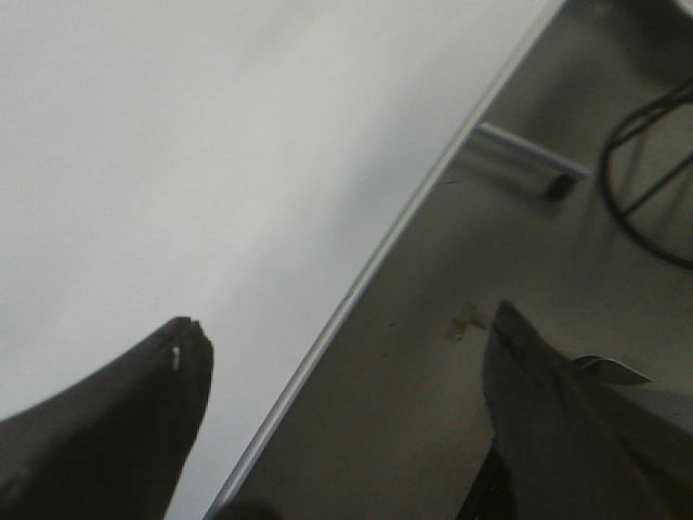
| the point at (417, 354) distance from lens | 111.7 centimeters. |
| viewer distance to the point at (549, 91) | 133.5 centimeters. |
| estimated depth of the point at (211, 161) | 38.5 centimeters. |
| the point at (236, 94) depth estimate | 39.0 centimeters. |
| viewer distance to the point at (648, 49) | 136.3 centimeters. |
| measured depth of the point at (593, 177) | 124.2 centimeters. |
